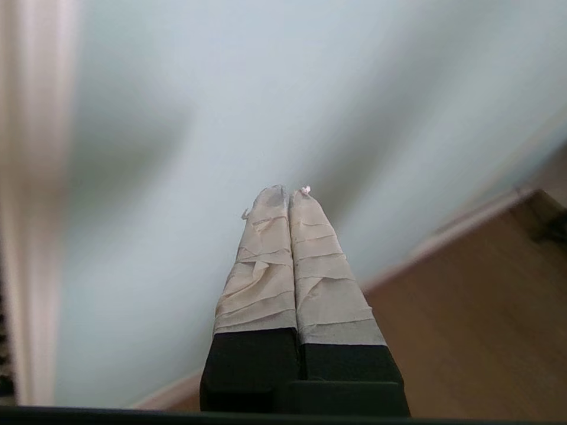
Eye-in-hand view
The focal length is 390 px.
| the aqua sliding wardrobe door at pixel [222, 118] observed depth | 7.9 in |
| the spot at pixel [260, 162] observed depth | 10.0 in |
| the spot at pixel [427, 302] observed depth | 44.1 in |
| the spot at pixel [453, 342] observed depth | 41.5 in |
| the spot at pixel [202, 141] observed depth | 8.1 in |
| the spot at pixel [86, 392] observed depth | 13.5 in |
